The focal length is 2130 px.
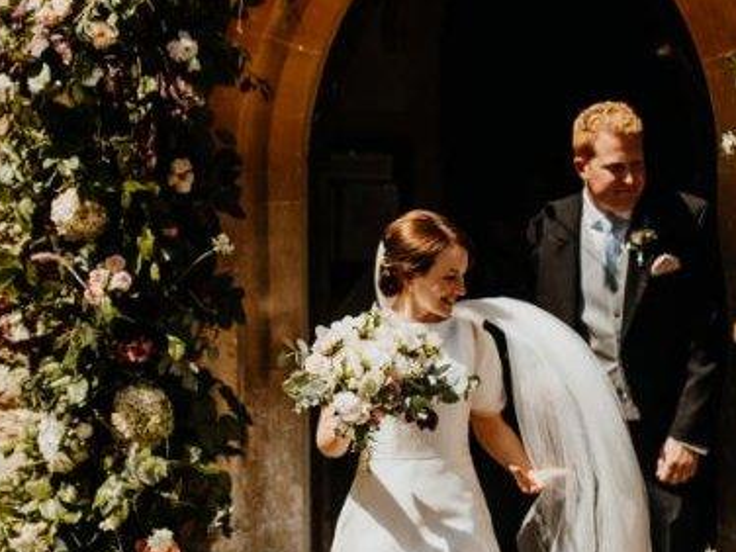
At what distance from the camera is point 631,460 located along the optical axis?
673cm

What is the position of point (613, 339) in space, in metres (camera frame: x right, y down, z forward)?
(0.82, 0.21, 7.05)

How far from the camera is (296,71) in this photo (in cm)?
769

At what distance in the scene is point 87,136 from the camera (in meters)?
7.12

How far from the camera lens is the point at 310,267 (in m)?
7.89

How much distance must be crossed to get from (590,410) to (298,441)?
1.49m

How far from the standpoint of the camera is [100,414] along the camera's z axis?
7090 mm

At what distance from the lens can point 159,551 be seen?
695 cm

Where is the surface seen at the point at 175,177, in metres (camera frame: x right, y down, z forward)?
(-0.63, -0.32, 7.06)

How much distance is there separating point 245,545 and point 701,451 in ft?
5.88

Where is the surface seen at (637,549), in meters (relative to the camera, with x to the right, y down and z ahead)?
(0.86, 0.87, 6.74)

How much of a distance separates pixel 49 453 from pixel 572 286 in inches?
71.0

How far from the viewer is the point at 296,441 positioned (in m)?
7.80

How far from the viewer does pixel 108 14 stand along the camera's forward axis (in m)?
6.99

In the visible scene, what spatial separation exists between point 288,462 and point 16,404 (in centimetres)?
99

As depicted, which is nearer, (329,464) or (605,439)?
(605,439)

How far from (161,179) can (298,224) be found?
31.8 inches

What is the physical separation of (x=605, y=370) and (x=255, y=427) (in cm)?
140

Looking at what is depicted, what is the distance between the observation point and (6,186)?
7.17 metres
